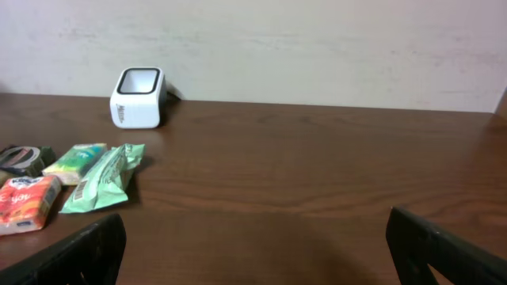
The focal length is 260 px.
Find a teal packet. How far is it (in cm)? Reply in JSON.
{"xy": [99, 191], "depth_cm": 29.8}
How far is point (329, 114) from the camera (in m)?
0.568
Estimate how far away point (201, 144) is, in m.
0.451
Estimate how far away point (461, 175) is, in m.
0.391
